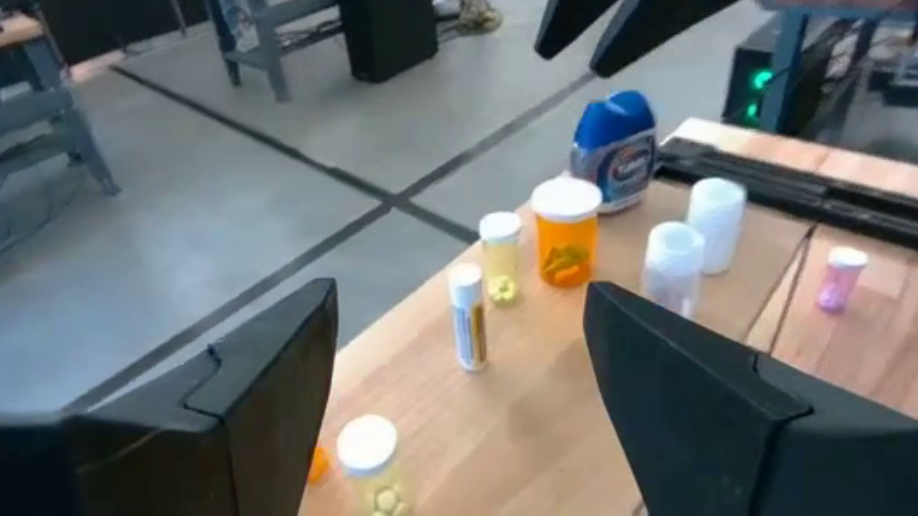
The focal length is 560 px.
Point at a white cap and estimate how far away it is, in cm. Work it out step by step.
Location: (370, 436)
Edge pixels: (367, 415), (367, 475)
Size in the image = 475 - 415 = 60 px
Real size ~ 2.7 cm
Depth = focal length * real size / size in the image = 560 * 2.7 / 60 = 25.2 cm
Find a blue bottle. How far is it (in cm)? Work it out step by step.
Location: (614, 135)
Edge pixels: (613, 93), (613, 210)
Size in the image = 210 - 93 = 117 px
Real size ~ 9.3 cm
Depth = focal length * real size / size in the image = 560 * 9.3 / 117 = 44.5 cm
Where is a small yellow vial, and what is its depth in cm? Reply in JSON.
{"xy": [499, 226], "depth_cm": 36.7}
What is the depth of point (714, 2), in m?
0.254
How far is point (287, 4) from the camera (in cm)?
325.1
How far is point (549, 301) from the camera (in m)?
0.387
